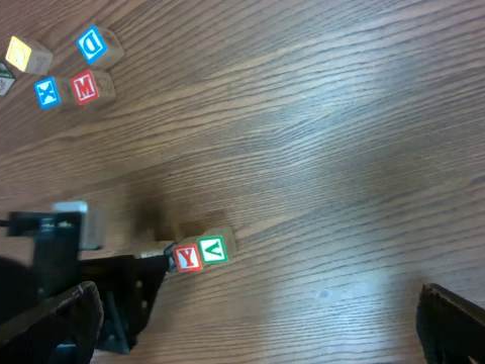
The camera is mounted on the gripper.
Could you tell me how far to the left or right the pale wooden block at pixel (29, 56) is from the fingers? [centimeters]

25.7 centimeters left

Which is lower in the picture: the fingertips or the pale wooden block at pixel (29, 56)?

the fingertips

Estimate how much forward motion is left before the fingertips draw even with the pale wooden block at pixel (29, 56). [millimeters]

around 316 millimeters

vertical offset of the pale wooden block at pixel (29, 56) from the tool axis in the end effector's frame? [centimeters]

4.7 centimeters up

